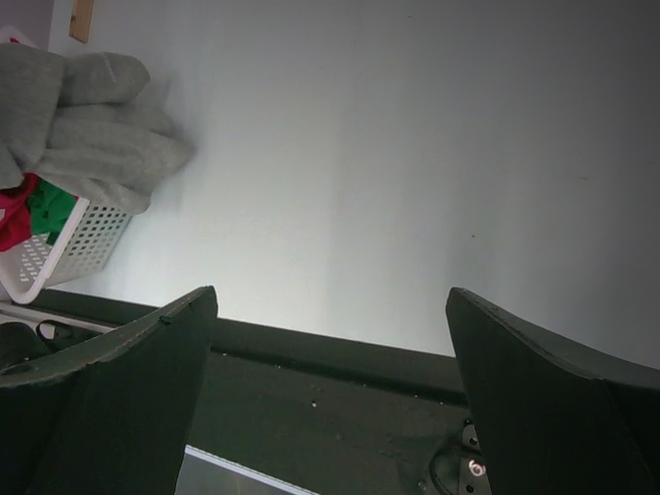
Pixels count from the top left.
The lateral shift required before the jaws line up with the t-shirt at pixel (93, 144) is 28.1 cm to the left.
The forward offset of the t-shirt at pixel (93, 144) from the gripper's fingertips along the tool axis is 30.9 cm.
